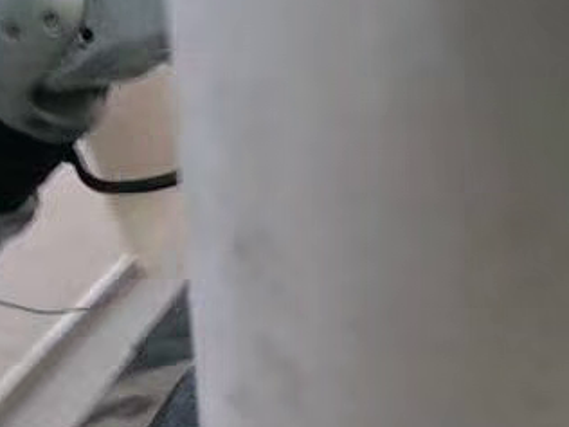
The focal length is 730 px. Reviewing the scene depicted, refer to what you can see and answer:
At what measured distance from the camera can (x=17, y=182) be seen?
0.870 feet

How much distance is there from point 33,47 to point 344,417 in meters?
0.203

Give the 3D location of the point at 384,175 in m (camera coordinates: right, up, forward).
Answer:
(0.007, 0.002, 0.049)

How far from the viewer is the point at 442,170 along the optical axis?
0.156ft

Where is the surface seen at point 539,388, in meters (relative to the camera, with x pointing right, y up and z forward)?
(0.018, -0.012, 0.050)

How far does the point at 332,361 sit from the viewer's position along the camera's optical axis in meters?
0.053

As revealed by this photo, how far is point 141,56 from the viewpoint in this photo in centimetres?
23.1

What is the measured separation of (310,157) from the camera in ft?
0.166

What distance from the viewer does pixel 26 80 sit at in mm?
236

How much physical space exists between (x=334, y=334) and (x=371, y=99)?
17mm

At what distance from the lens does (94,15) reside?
0.224m

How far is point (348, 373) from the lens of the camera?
52 mm

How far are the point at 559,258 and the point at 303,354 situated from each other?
0.064 ft

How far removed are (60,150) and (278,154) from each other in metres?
0.223

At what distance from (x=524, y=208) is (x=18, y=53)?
8.36 inches

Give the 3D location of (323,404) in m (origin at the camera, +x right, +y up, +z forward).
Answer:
(0.003, -0.014, 0.054)

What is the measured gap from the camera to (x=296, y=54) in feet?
0.164

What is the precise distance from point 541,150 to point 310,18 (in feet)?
0.057
